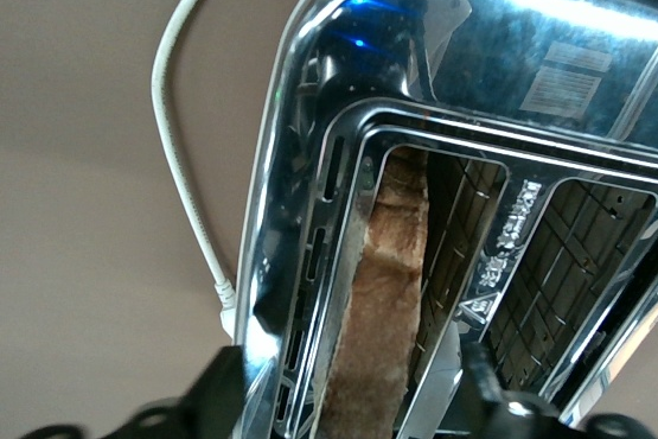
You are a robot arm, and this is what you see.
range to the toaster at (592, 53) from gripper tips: 0.125 m
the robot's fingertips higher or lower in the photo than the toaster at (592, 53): lower
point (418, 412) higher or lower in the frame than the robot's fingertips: lower
